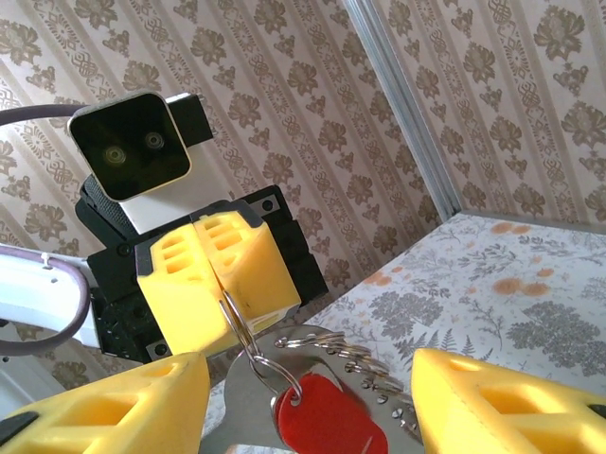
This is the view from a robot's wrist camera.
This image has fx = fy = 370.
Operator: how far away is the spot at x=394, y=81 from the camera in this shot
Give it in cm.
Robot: The estimated depth of the spot at x=394, y=81 from the camera is 81.2 cm.
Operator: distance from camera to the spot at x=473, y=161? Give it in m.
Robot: Along the camera's viewing axis, the spot at x=473, y=161 is 0.771 m out.
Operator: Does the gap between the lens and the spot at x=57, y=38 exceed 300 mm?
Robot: yes
